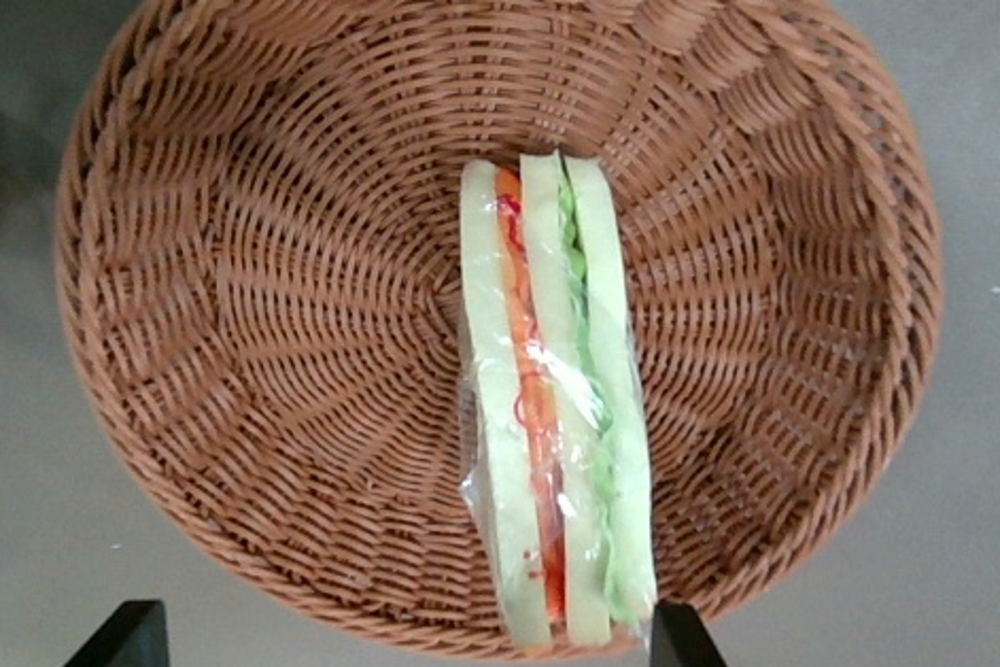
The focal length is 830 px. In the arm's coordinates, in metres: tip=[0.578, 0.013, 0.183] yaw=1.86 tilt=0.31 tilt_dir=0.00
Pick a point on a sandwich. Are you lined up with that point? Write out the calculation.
Sandwich: at (553, 402)
Going straight down, the gripper lands at: (464, 373)
Offset right in the image ≈ 0.028 m
Offset up in the image ≈ -0.005 m
Image right, in the arm's axes = (cos(yaw), sin(yaw)) = (cos(1.86), sin(1.86)) = (-0.285, 0.958)
Image up, in the arm's axes = (-sin(yaw), cos(yaw)) = (-0.958, -0.285)
Move = offset right * image right + offset up * image up = 0.028 * (-0.285, 0.958) + (-0.005) * (-0.958, -0.285) = (-0.003, 0.028) m
Goal = tip + move = (0.578, 0.013) + (-0.003, 0.028) = (0.575, 0.041) m
Distance to move = sqrt((-0.003)^2 + 0.028^2) = 0.028 m
Lined up (within 0.02 m)? 0.028 >= 0.02, so no
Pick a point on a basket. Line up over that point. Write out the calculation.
Basket: at (219, 251)
Going straight down, the gripper lands at: (464, 373)
Offset right in the image ≈ -0.102 m
Offset up in the image ≈ 0.012 m
Image right, in the arm's axes = (cos(yaw), sin(yaw)) = (cos(1.86), sin(1.86)) = (-0.285, 0.958)
Image up, in the arm's axes = (-sin(yaw), cos(yaw)) = (-0.958, -0.285)
Move = offset right * image right + offset up * image up = -0.102 * (-0.285, 0.958) + 0.012 * (-0.958, -0.285) = (0.018, -0.101) m
Goal = tip + move = (0.578, 0.013) + (0.018, -0.101) = (0.596, -0.088) m
Distance to move = sqrt(0.018^2 + (-0.101)^2) = 0.103 m
Already lined up (within 0.02 m)? 0.103 >= 0.02, so no
